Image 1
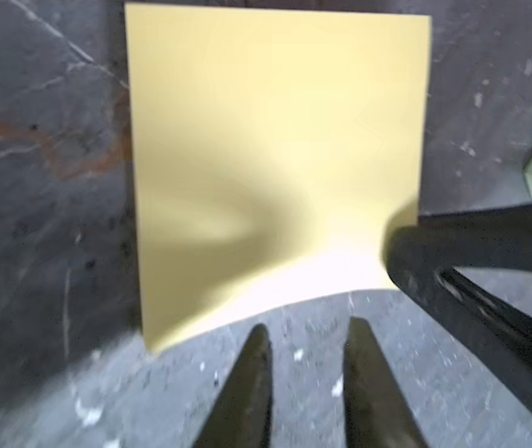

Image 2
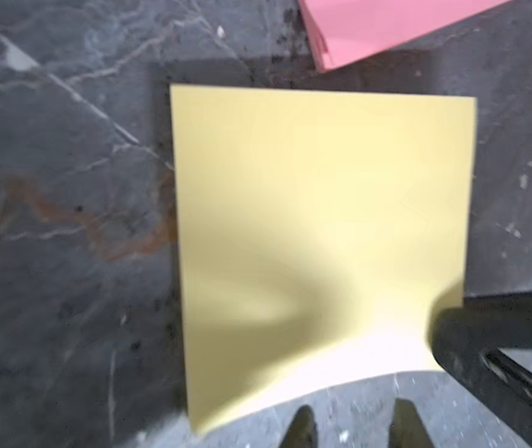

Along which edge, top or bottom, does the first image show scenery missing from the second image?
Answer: bottom
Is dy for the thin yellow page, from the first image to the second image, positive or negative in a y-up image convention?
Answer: negative
